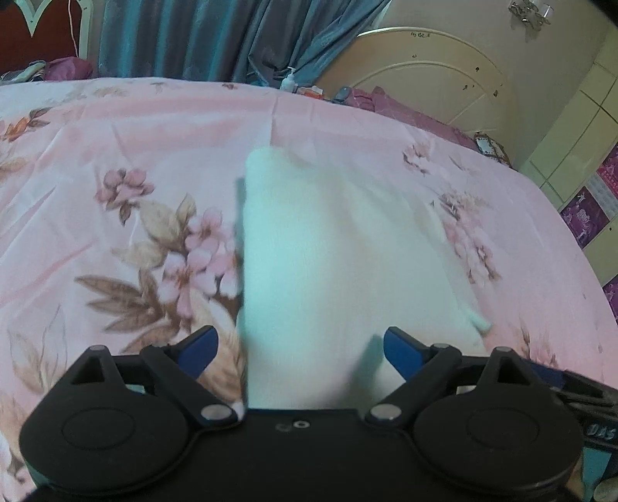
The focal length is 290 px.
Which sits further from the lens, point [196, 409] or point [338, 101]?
point [338, 101]
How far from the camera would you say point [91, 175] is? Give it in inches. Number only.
7.6
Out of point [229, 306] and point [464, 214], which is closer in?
point [229, 306]
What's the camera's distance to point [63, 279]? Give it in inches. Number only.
5.7
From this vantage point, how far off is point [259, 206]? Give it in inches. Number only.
8.0
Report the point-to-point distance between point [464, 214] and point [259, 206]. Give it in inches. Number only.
12.4
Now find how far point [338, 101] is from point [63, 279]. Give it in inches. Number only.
61.0
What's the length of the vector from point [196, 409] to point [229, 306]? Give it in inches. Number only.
4.9
